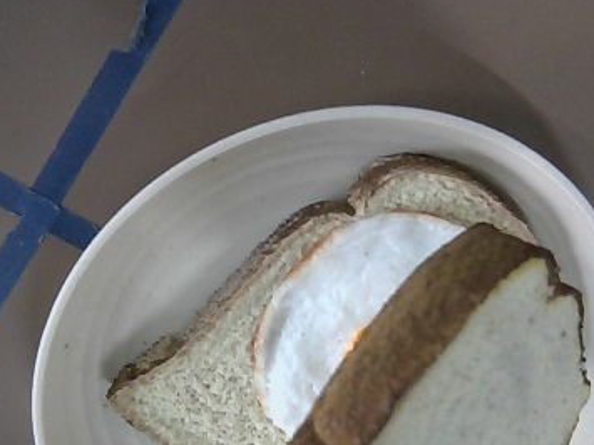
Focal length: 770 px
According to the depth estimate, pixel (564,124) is 25.9 cm from the camera.
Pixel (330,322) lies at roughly 23.9 cm from the camera.
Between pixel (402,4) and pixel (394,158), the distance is 4.5 cm.
